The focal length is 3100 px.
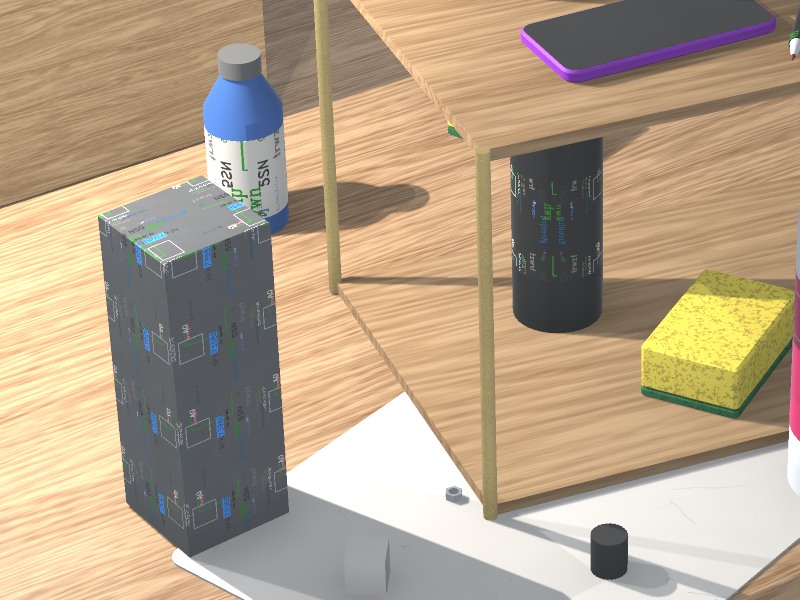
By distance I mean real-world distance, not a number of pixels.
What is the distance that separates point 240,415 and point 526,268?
0.898 feet

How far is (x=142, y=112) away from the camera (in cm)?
350.4

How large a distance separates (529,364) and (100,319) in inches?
11.78

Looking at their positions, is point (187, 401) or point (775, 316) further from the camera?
point (775, 316)

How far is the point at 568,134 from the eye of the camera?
1.765 metres

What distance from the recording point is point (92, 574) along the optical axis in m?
1.854

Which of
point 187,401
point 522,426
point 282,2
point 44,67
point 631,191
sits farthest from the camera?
point 282,2

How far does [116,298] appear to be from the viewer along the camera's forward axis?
1817mm

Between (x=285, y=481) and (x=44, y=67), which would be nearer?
(x=285, y=481)

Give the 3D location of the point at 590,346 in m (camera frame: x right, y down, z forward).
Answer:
(0.125, 0.030, 2.027)

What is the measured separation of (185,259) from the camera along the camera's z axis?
1.758 metres

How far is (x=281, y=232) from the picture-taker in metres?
2.181

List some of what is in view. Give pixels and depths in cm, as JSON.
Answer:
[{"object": "sponge", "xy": [718, 344], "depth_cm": 195.5}, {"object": "box", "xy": [195, 363], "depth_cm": 179.6}]

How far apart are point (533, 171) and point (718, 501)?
0.249 metres

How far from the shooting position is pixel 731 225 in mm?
2150

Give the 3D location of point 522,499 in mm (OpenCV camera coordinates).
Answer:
(75, 122, 1889)

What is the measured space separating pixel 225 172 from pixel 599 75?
413 millimetres

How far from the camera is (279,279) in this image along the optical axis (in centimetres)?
212.8
